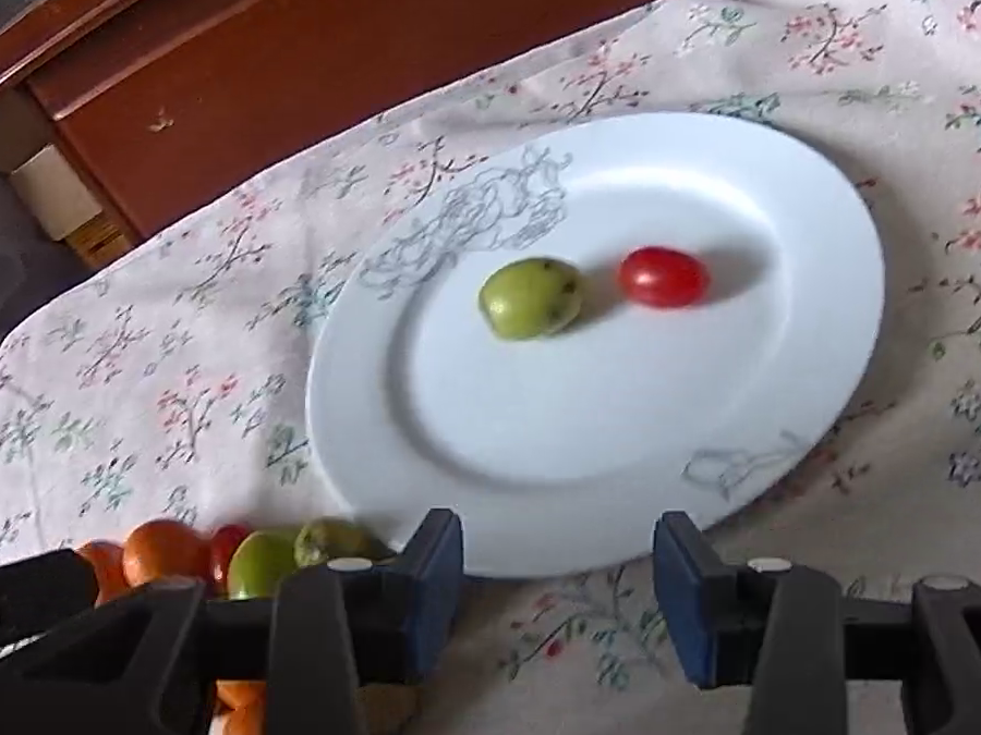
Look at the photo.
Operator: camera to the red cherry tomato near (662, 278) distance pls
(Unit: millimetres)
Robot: 259 millimetres from the camera.
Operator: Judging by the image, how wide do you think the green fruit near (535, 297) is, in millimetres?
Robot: Somewhere near 36 millimetres.
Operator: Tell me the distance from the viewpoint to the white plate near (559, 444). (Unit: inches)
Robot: Maybe 9.8 inches.
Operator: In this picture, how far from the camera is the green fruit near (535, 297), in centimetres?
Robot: About 26.9 centimetres.
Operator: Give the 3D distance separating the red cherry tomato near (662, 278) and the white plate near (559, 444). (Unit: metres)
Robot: Looks like 0.062 metres.
